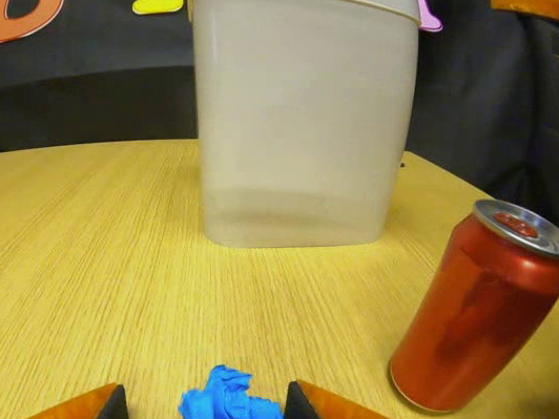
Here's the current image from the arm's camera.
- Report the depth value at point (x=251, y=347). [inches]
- 7.1 inches
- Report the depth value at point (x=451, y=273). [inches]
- 5.1 inches
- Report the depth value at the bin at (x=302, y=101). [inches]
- 9.3 inches
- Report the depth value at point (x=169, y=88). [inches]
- 23.9 inches
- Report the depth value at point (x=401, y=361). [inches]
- 6.1 inches
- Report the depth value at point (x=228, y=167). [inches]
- 9.9 inches
